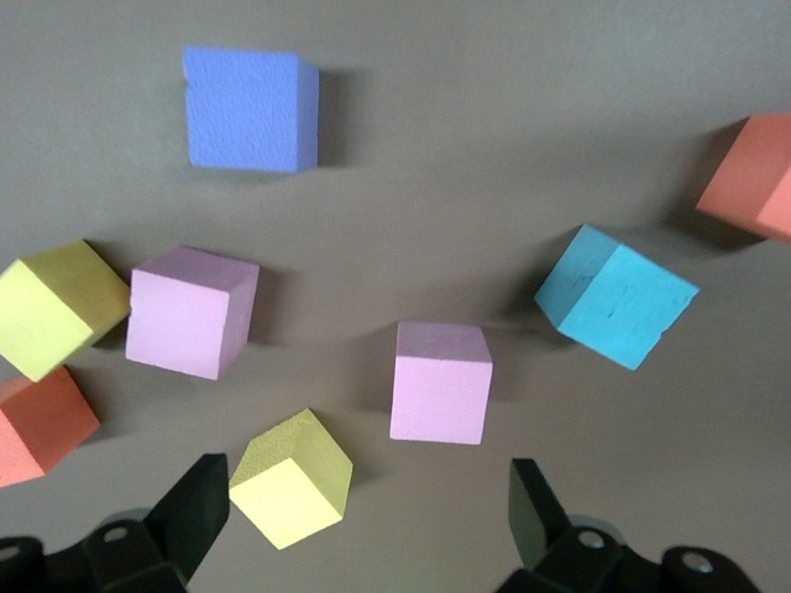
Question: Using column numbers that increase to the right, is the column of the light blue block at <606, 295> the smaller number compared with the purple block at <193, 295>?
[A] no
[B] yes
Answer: [A]

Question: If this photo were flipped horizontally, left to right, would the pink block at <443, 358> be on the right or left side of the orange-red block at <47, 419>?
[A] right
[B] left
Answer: [B]

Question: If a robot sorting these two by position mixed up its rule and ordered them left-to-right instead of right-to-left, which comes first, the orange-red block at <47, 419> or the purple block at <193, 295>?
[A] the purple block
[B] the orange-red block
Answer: [B]

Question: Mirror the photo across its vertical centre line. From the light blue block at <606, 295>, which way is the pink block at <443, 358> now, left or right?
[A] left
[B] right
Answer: [B]

